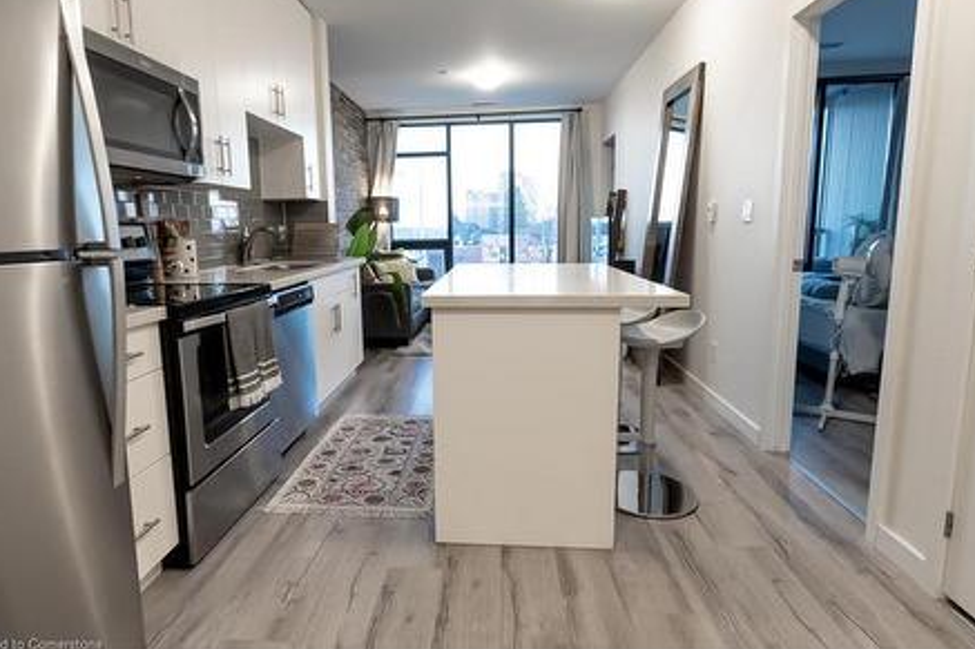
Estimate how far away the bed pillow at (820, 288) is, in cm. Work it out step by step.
Edges: (800, 282), (838, 290)
Real size: about 30.8 cm
Size in the image = sqrt((838 - 800)^2 + (290 - 282)^2) = 39 px
Focal length: about 490 px
Depth = focal length * real size / size in the image = 490 * 30.8 / 39 = 387.0 cm
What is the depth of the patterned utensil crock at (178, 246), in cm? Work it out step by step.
Edges: (178, 220), (178, 280)
Real size: about 25.7 cm
Size in the image = 280 - 220 = 60 px
Depth = focal length * real size / size in the image = 490 * 25.7 / 60 = 209.9 cm
